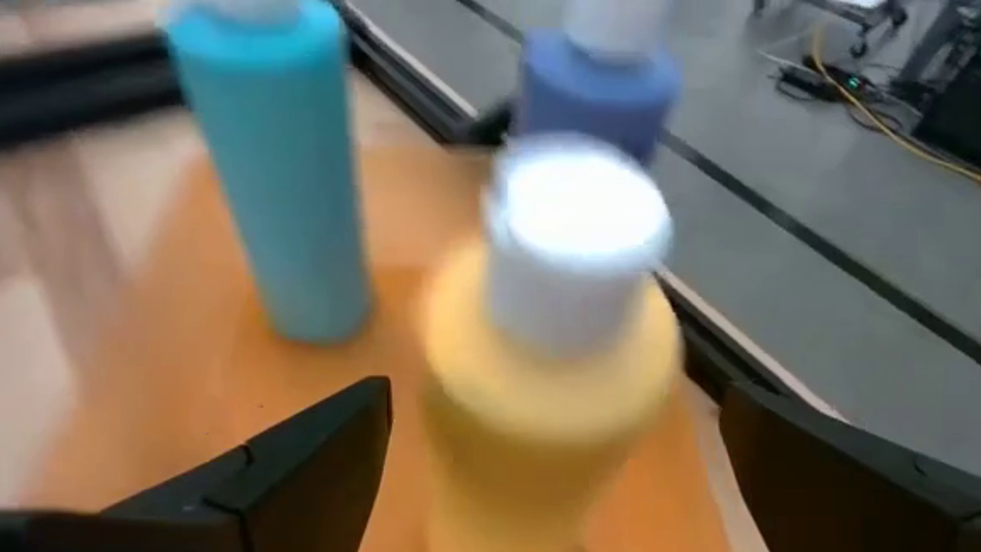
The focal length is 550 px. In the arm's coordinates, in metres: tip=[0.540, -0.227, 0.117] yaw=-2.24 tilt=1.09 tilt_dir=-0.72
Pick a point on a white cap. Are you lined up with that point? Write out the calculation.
White cap: at (615, 28)
Going straight down, the gripper lands at: (561, 403)
Gap right in the image ≈ 0.016 m
Gap up in the image ≈ 0.102 m
Image right, in the arm's axes = (cos(yaw), sin(yaw)) = (cos(-2.24), sin(-2.24)) = (-0.620, -0.784)
Image up, in the arm's axes = (-sin(yaw), cos(yaw)) = (0.784, -0.620)
Move = gap right × image right + gap up × image up = 0.016 × (-0.620, -0.784) + 0.102 × (0.784, -0.620) = (0.070, -0.076) m
Target = tip + move = (0.540, -0.227) + (0.070, -0.076) = (0.610, -0.303) m
Length of the move = √(0.070² + (-0.076)²) = 0.103 m
Lined up (within 0.02 m)? 0.103 ≥ 0.02, so no
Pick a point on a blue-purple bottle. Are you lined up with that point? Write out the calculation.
Blue-purple bottle: at (599, 67)
Going straight down, the gripper lands at: (561, 403)
Gap right in the image ≈ 0.014 m
Gap up in the image ≈ 0.102 m
Image right, in the arm's axes = (cos(yaw), sin(yaw)) = (cos(-2.24), sin(-2.24)) = (-0.620, -0.784)
Image up, in the arm's axes = (-sin(yaw), cos(yaw)) = (0.784, -0.620)
Move = gap right × image right + gap up × image up = 0.014 × (-0.620, -0.784) + 0.102 × (0.784, -0.620) = (0.071, -0.074) m
Target = tip + move = (0.540, -0.227) + (0.071, -0.074) = (0.611, -0.301) m
Length of the move = √(0.071² + (-0.074)²) = 0.103 m
Lined up (within 0.02 m)? 0.103 ≥ 0.02, so no
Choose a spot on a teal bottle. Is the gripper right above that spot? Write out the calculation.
Teal bottle: at (260, 60)
Going straight down, the gripper lands at: (561, 403)
Gap right in the image ≈ -0.082 m
Gap up in the image ≈ 0.094 m
Image right, in the arm's axes = (cos(yaw), sin(yaw)) = (cos(-2.24), sin(-2.24)) = (-0.620, -0.784)
Image up, in the arm's axes = (-sin(yaw), cos(yaw)) = (0.784, -0.620)
Move = gap right × image right + gap up × image up = -0.082 × (-0.620, -0.784) + 0.094 × (0.784, -0.620) = (0.125, 0.006) m
Target = tip + move = (0.540, -0.227) + (0.125, 0.006) = (0.665, -0.221) m
Length of the move = √(0.125² + 0.006²) = 0.125 m
Lined up (within 0.02 m)? 0.125 ≥ 0.02, so no
